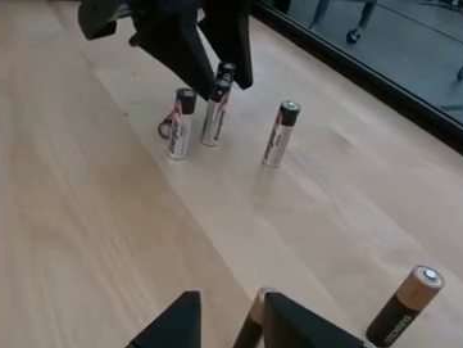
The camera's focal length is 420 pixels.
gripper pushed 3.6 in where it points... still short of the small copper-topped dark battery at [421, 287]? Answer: no
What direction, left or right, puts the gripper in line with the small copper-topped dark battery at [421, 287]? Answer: right
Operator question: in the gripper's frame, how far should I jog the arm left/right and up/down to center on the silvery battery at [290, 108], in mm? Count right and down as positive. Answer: [+53, -37]
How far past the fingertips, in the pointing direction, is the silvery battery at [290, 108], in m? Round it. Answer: 0.20
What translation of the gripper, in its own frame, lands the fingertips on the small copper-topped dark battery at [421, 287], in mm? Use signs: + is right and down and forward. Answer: [+85, +27, +61]
